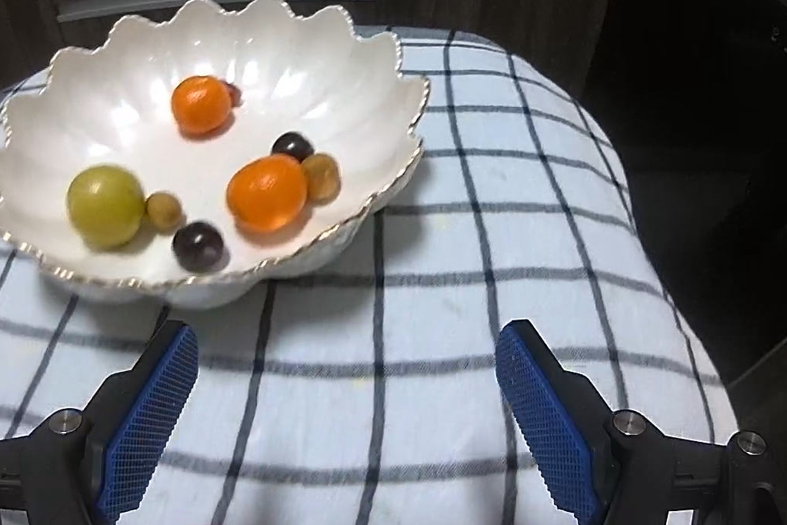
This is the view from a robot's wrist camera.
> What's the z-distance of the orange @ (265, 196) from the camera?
Approximately 25.0cm
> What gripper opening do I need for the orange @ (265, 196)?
Approximately 4.5cm
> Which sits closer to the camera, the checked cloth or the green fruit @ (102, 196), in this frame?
The checked cloth
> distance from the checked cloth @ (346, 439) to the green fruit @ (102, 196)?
Approximately 17.7cm
